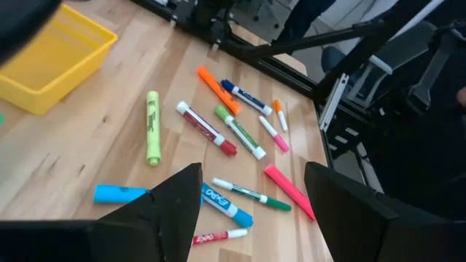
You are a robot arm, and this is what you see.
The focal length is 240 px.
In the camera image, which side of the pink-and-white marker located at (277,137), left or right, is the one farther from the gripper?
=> right
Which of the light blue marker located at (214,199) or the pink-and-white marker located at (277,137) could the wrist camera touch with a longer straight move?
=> the pink-and-white marker
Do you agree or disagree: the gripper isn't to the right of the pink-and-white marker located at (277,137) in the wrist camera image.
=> agree
